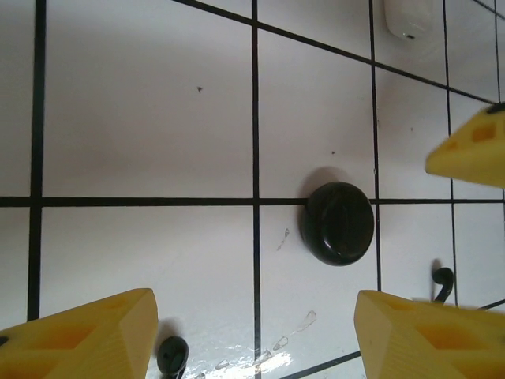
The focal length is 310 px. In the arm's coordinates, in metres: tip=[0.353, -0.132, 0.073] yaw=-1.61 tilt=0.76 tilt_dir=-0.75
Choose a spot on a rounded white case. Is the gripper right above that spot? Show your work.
Rounded white case: at (408, 17)
Where the gripper would land: (183, 273)
Error right in the image ≈ 0.160 m
Error up in the image ≈ 0.173 m
Image right, in the arm's axes = (cos(yaw), sin(yaw)) = (cos(-1.61), sin(-1.61)) = (-0.039, -0.999)
Image up, in the arm's axes = (-sin(yaw), cos(yaw)) = (0.999, -0.039)
Move = error right · image right + error up · image up = 0.160 · (-0.039, -0.999) + 0.173 · (0.999, -0.039) = (0.167, -0.167) m
Target = tip + move = (0.353, -0.132) + (0.167, -0.167) = (0.520, -0.299) m
Distance to move = √(0.167² + (-0.167)²) = 0.236 m
Lined up (within 0.02 m)? 0.236 ≥ 0.02, so no
